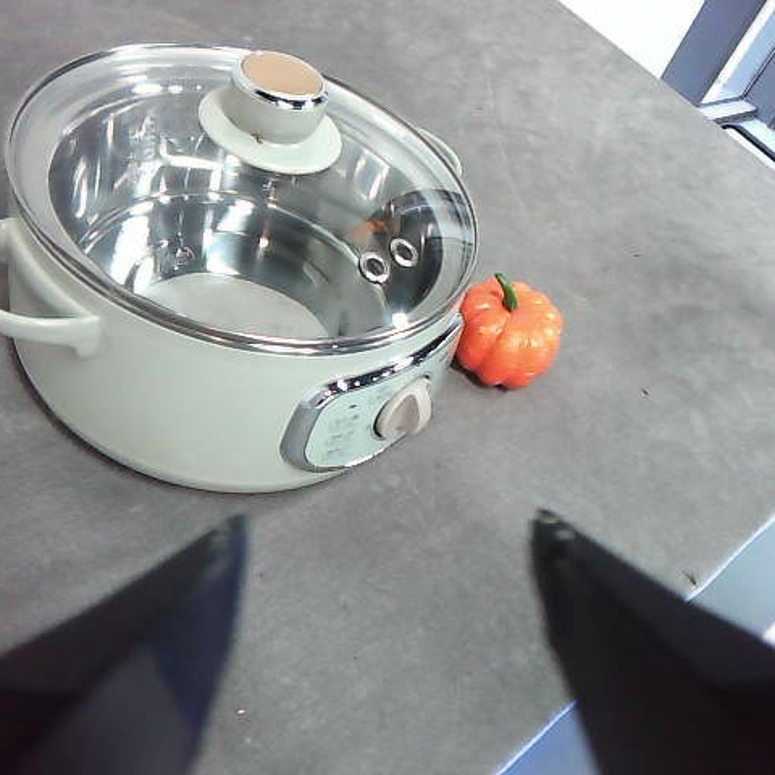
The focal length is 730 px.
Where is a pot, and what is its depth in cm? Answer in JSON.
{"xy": [238, 249], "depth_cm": 49.8}
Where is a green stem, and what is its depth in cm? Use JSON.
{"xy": [511, 302], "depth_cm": 50.6}
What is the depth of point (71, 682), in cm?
7.7
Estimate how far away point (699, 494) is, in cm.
51.8
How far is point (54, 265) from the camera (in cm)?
31.6
